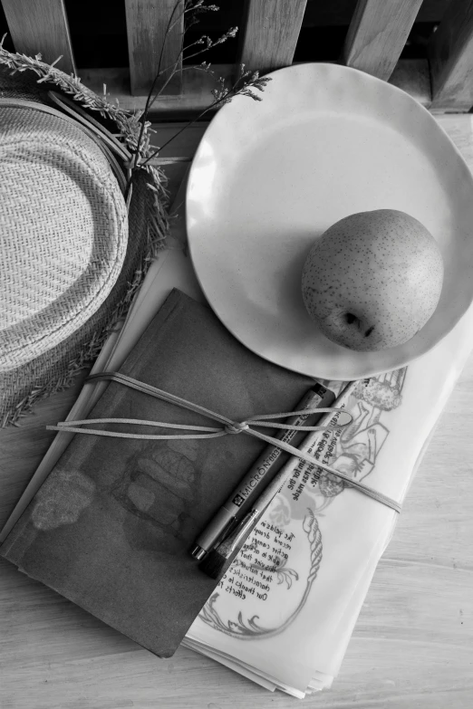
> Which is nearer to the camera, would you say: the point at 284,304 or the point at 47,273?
the point at 47,273
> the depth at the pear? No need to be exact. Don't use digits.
fifty-five centimetres
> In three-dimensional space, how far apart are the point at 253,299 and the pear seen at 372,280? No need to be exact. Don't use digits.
nine centimetres
